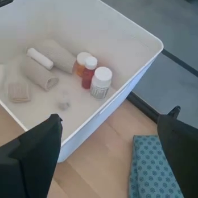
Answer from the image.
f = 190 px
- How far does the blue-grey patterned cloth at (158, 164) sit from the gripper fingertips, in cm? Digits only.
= 36.6
